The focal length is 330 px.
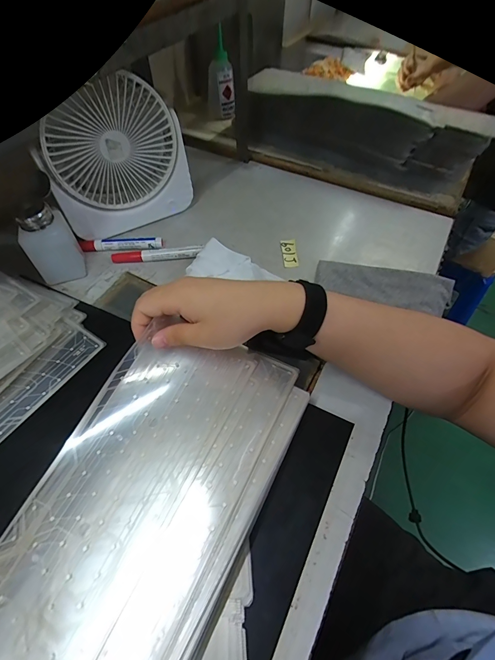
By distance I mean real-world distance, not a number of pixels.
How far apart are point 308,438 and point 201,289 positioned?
18.2 cm

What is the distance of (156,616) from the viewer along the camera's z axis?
0.23 metres

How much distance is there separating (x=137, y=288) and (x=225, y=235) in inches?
6.33

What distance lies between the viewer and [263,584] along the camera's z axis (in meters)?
0.26

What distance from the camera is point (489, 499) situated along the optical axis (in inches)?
24.52

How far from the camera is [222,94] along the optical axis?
2.352 ft

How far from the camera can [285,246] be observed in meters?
0.49

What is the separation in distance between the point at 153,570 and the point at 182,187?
1.585 ft

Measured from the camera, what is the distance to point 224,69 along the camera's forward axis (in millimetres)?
681

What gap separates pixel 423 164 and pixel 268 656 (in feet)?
2.12

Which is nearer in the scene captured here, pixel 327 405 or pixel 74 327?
pixel 327 405

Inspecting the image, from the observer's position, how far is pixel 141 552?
24.7 centimetres

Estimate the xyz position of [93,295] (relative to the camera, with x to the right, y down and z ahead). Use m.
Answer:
(-0.210, -0.047, 0.450)

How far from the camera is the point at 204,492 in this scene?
0.889 feet

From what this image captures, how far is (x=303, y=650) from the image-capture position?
240 mm

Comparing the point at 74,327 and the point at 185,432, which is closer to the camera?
the point at 185,432

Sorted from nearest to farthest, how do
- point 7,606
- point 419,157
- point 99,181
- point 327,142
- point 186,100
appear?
1. point 7,606
2. point 99,181
3. point 419,157
4. point 327,142
5. point 186,100

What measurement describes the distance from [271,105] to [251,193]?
0.20 metres

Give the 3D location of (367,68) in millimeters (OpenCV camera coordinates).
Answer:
(337, -733, 926)

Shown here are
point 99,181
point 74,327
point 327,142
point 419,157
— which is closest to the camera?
point 74,327

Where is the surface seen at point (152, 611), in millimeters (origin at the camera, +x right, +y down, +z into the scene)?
(-65, 194, 228)

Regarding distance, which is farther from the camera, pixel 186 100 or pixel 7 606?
pixel 186 100

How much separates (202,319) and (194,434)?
0.10 metres
